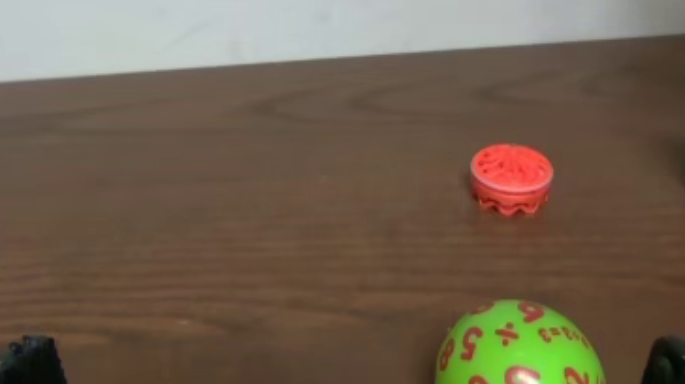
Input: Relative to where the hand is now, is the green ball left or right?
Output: Right
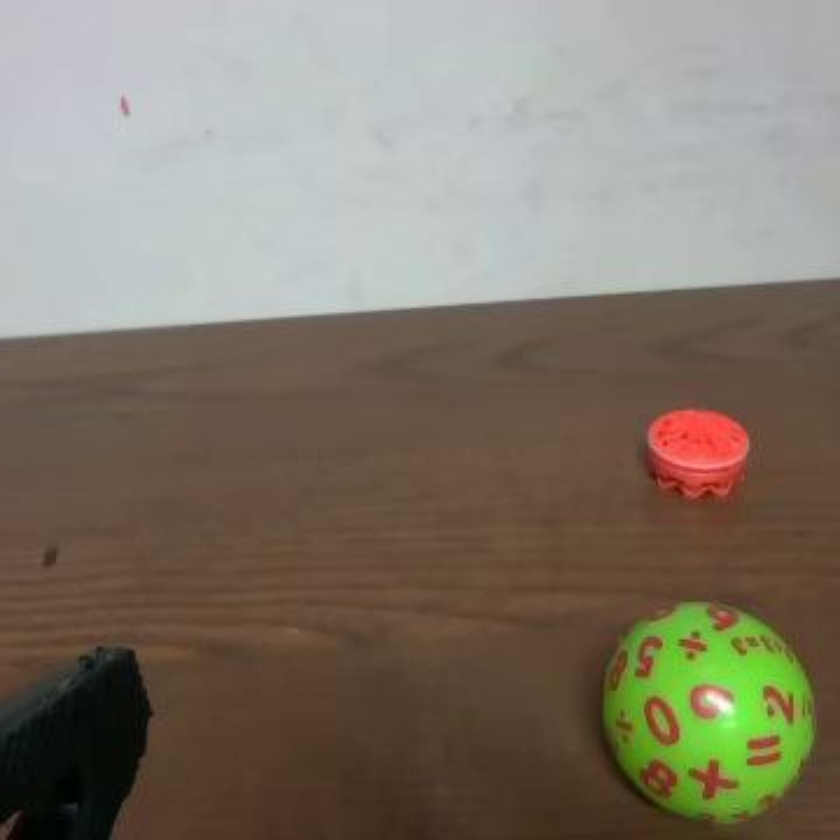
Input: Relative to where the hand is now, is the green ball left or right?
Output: Right
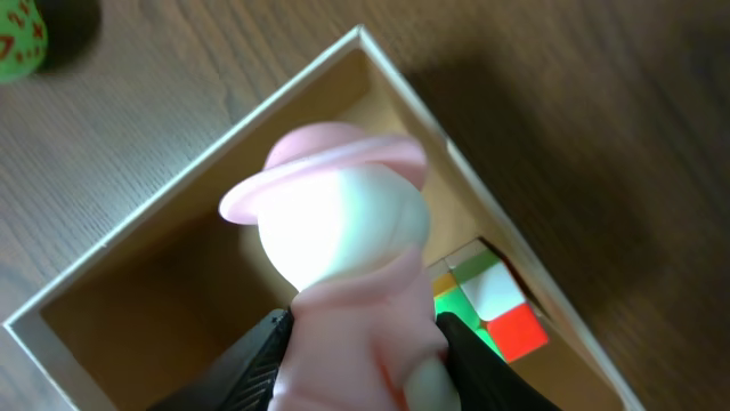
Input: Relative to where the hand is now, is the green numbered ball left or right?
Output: Left
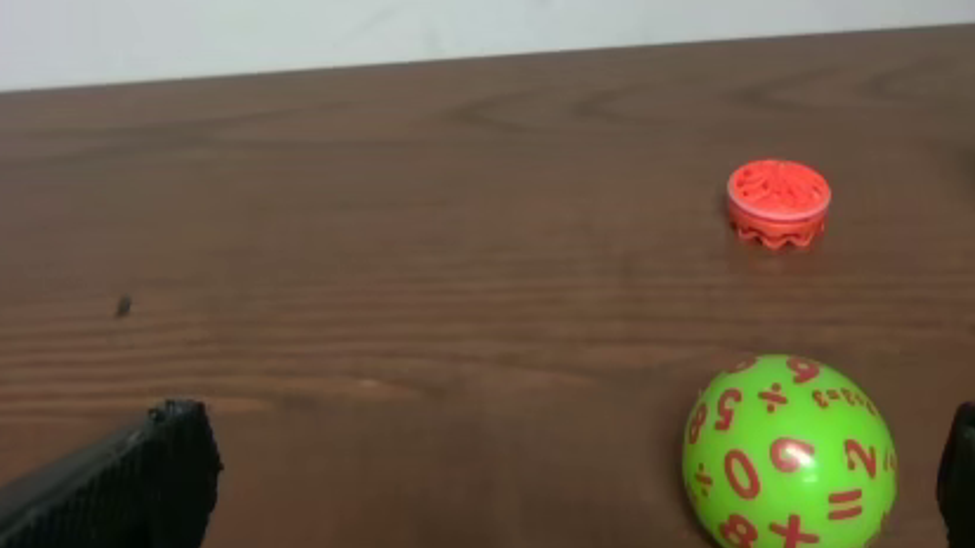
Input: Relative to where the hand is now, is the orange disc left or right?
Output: Right
